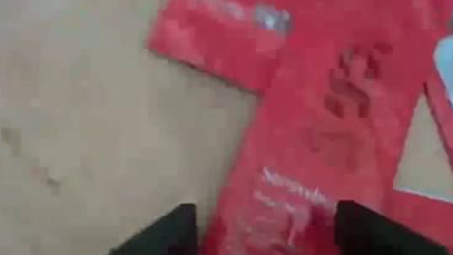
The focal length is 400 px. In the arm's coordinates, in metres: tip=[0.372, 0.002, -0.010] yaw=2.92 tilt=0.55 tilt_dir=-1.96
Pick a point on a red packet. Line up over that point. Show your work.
Red packet: pixel (316, 141)
Going straight down, the gripper lands at: (275, 221)
Gap right in the picture: about 0.012 m
Gap up in the picture: about 0.022 m
Picture right, in the arm's axes = (cos(yaw), sin(yaw)) = (cos(2.92), sin(2.92)) = (-0.976, 0.220)
Picture up, in the arm's axes = (-sin(yaw), cos(yaw)) = (-0.220, -0.976)
Move = gap right * picture right + gap up * picture up = 0.012 * (-0.976, 0.220) + 0.022 * (-0.220, -0.976) = (-0.017, -0.019) m
New position = tip + move = (0.372, 0.002) + (-0.017, -0.019) = (0.355, -0.017) m
Length of the move = sqrt((-0.017)^2 + (-0.019)^2) = 0.025 m
Already lined up (within 0.02 m)? 0.025 >= 0.02, so no
